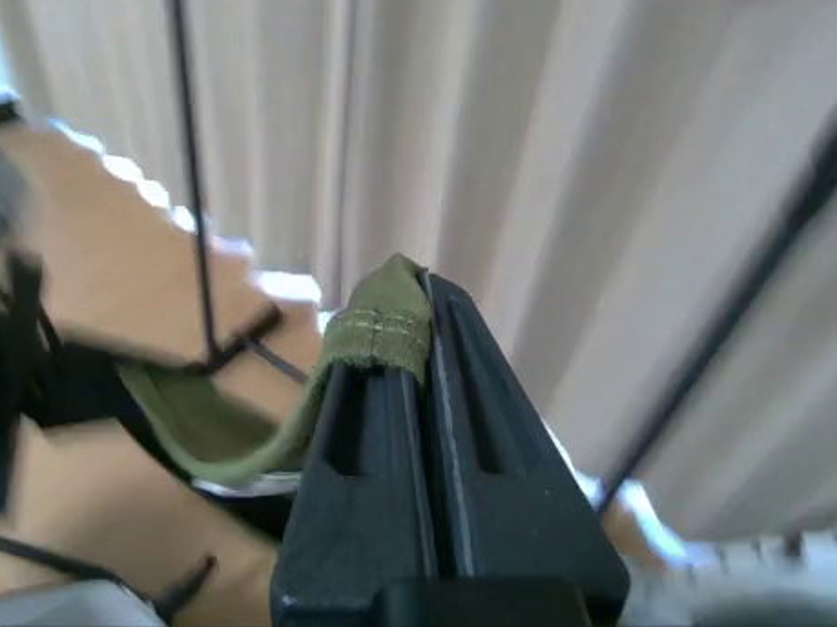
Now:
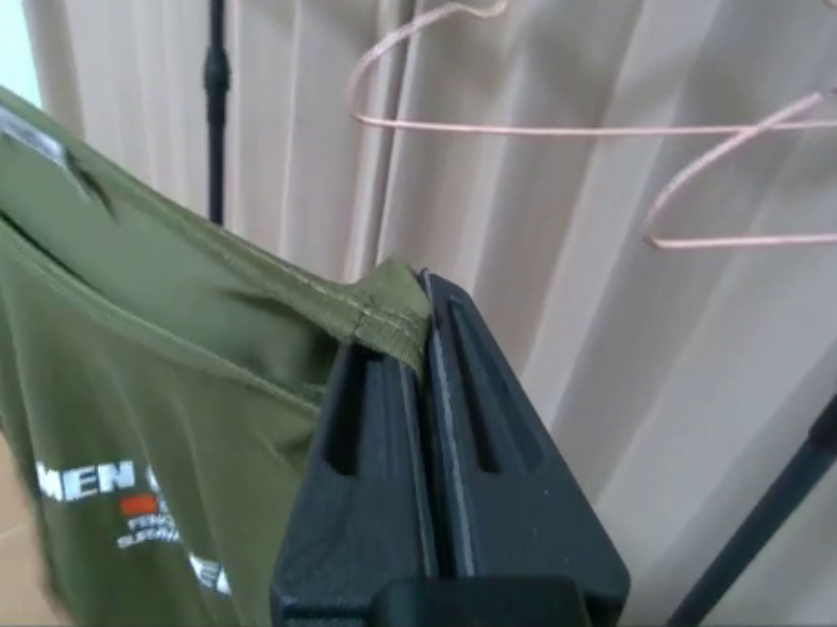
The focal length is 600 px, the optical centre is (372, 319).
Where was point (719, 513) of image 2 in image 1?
[694, 335]
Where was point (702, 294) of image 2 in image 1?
[681, 110]
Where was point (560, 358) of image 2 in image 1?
[540, 197]
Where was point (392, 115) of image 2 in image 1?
out of view
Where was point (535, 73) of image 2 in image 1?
out of view
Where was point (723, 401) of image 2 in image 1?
[699, 223]
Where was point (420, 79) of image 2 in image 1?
out of view
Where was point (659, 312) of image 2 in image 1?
[638, 136]
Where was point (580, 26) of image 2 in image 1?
out of view
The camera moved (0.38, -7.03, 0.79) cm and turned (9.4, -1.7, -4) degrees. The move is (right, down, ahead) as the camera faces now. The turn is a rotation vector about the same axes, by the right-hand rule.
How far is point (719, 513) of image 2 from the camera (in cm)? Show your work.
Same point in image 1: (694, 335)
Lens distortion: small
Without the rotation = (694, 335) rotated by (-9.4, 1.7, 4) degrees = (719, 460)
Parallax in y = 460 - 513 = -53 px
Pixels from centre = 460 - 319 = 141 px
Depth = (focal length * move down - pixels from centre * move ahead) / parallax = (600 * (-7.03) - 141 * 0.79) / (-53) = (-4218 - 111.39) / (-53) = -4329.39 / (-53) = 81.7 cm
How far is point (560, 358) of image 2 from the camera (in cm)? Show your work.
Same point in image 1: (540, 197)
Lens distortion: small
Without the rotation = (540, 197) rotated by (-9.4, 1.7, 4) degrees = (561, 309)
Parallax in y = 309 - 358 = -49 px
Pixels from centre = 309 - 319 = -10 px
Depth = (focal length * move down - pixels from centre * move ahead) / parallax = (600 * (-7.03) - (-10) * 0.79) / (-49) = (-4218 - (-7.9)) / (-49) = -4210.1 / (-49) = 85.9 cm
